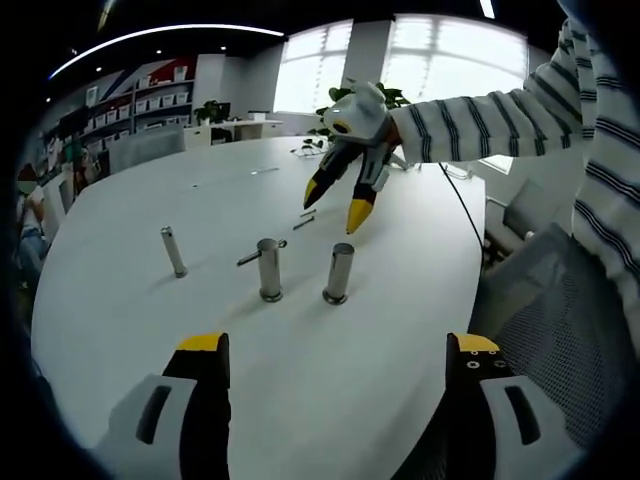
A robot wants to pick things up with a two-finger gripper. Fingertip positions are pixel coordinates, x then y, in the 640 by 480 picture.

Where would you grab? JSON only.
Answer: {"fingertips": [[318, 287], [357, 262]]}

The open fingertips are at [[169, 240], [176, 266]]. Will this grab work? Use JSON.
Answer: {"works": true}

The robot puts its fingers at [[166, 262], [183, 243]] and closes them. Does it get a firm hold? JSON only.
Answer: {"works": true}

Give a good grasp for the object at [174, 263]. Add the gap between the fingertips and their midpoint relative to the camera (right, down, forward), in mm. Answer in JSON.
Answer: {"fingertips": [[154, 260], [191, 244]], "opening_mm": 50, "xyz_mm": [-181, 9, 189]}

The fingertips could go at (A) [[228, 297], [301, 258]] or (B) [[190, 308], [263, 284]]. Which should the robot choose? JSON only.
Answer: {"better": "A", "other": "finger_hits_object"}

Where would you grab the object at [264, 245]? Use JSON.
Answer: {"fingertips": [[228, 295], [294, 253]]}

